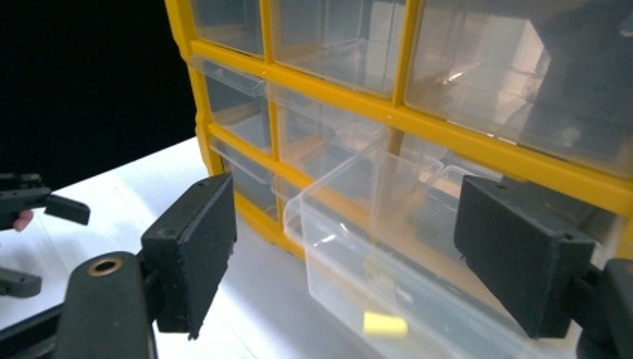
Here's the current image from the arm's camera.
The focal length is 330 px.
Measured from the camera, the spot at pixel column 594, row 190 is 139 millimetres away.
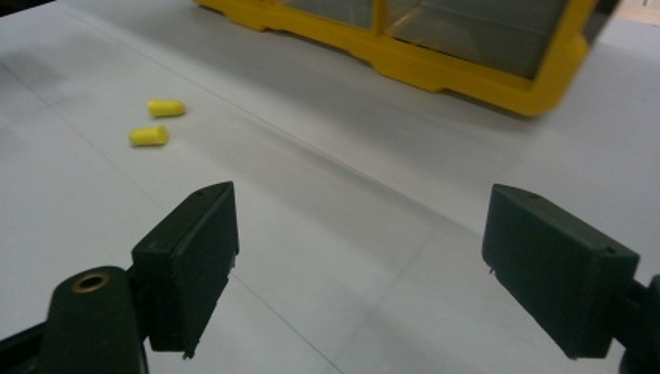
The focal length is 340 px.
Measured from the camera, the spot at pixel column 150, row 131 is 228 millimetres away.
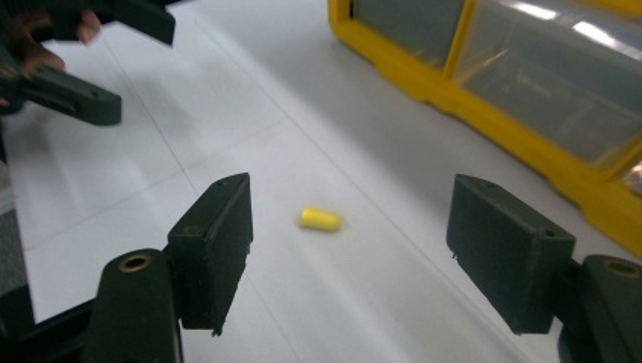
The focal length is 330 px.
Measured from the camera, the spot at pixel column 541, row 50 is 188 millimetres away.
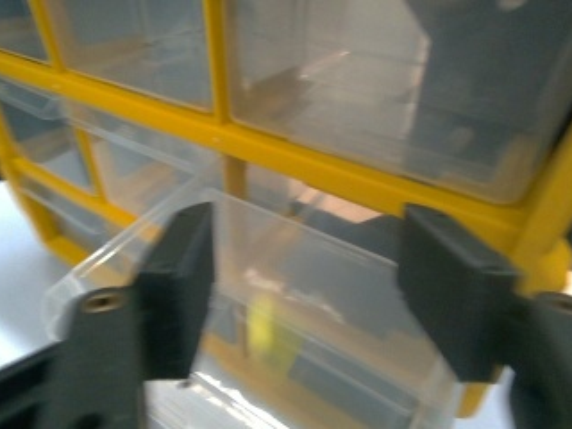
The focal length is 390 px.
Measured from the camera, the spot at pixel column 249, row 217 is 177 millimetres away.
